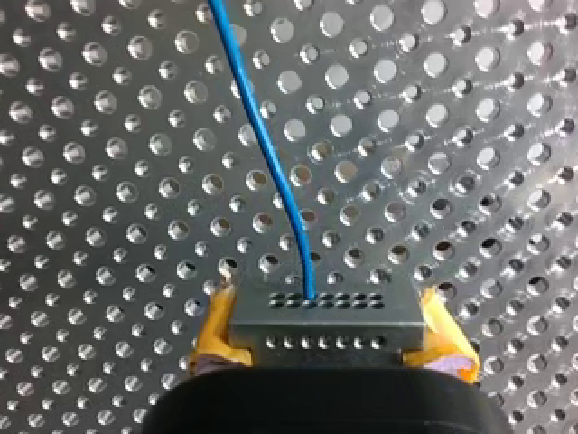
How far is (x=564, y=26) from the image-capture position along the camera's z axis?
20.8 centimetres

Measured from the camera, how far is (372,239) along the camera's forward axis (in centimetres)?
24.5

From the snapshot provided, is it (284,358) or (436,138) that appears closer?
(284,358)

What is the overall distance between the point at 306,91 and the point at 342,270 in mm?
82

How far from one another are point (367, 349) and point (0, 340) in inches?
9.48

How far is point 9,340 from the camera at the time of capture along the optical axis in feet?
0.939

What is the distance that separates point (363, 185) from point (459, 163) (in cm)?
4.2

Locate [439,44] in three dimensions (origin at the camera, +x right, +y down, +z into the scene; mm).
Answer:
(60, -69, 216)

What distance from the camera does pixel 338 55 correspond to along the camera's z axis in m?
0.223

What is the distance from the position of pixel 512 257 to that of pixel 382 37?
111 millimetres

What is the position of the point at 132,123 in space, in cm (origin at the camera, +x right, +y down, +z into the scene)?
(-6.9, -4.1, 24.6)

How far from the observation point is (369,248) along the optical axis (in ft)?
0.804

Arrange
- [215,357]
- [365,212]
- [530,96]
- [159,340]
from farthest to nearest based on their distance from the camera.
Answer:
[159,340] > [365,212] > [530,96] > [215,357]

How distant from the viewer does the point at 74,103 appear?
24.4 centimetres

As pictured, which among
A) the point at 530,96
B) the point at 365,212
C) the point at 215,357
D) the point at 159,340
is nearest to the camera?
the point at 215,357

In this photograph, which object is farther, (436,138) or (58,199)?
(58,199)

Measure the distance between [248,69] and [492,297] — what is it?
14.8 cm

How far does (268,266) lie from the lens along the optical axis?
0.256m

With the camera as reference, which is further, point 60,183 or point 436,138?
point 60,183

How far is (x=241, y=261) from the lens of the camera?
25.6cm

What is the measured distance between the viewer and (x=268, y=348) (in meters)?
0.115

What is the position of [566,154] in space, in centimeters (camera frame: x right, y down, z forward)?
(11.5, -2.6, 22.1)

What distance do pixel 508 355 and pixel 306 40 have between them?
170mm
